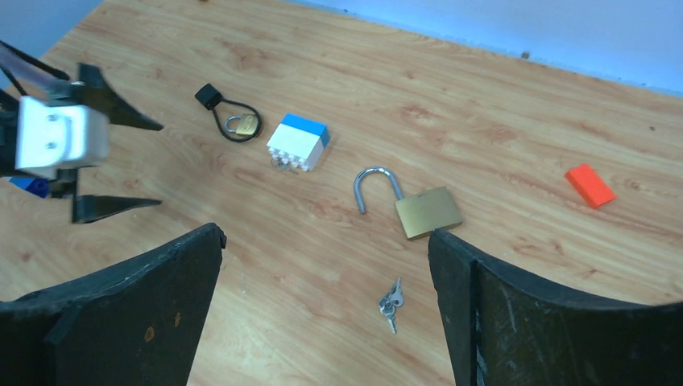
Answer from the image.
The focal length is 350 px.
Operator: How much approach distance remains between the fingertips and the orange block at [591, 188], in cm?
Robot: 17.6 cm.
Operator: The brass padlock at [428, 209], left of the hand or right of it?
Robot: I'd say right.
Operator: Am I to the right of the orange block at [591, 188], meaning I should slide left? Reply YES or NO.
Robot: NO.
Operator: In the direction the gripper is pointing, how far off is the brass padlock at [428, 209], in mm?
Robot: About 166 mm along the axis.
